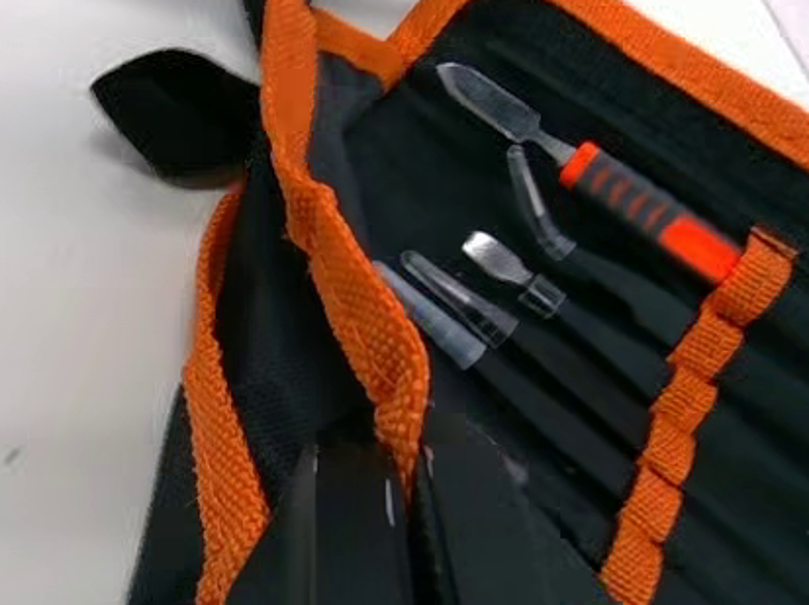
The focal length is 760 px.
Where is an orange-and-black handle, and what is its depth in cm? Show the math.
Position in the image: (590, 175)
Opposite edges: (570, 159), (732, 265)
Span in the image = √((732 − 570)² + (265 − 159)²) = 194 px
Actual span ≈ 3.9 cm
Depth = focal length × actual span ÷ span in the image = 760 × 3.9 ÷ 194 = 15.3 cm
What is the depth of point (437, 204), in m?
0.157
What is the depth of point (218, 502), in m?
0.100
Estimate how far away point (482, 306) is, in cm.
14.6
